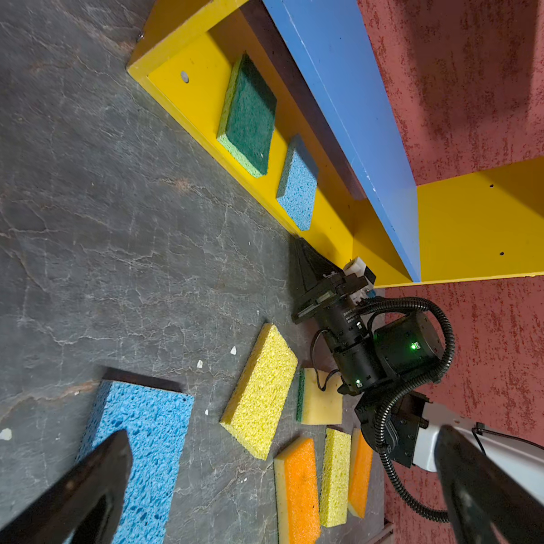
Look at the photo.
Dragging both straight at the camera, does the blue sponge at (146, 410) reach it before the green sponge at (245, 131)? Answer: yes
If the arm must stay on the far side of the green sponge at (245, 131) from the blue sponge at (146, 410), which side of the green sponge at (245, 131) should it be on, left or right? Answer: right
Left or right: which direction should I push the blue sponge at (146, 410) to widen its gap from the photo's centre line? Answer: left
In a depth map where nearer surfaces are rendered brighter, which of the blue sponge at (146, 410) or the green sponge at (245, 131) would appear darker? Answer: the green sponge
